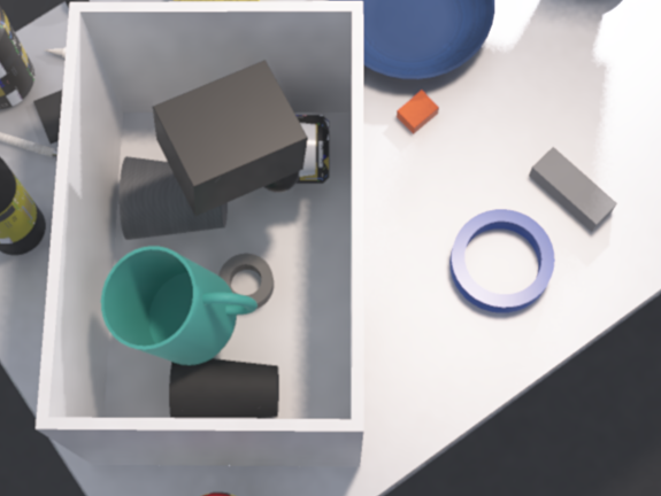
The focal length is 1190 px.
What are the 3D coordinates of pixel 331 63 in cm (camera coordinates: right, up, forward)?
(0.1, 17.8, 114.5)

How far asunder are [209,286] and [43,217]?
0.257 metres

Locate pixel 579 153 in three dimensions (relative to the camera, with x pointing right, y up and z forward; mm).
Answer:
(259, 98, 1239)

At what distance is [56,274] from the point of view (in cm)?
97.6

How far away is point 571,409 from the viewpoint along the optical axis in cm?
180.9

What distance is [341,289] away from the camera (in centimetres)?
119.4

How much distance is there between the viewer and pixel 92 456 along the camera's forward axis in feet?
3.573

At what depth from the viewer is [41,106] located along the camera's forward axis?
1258 millimetres

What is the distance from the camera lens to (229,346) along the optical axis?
117.8 centimetres

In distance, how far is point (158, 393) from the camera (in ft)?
3.820

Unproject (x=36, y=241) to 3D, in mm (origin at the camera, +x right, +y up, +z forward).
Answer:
(-300, 6, 1206)

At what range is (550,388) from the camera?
1.819 m

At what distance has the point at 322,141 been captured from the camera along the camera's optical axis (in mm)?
1169

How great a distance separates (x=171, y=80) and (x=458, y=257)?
0.335m
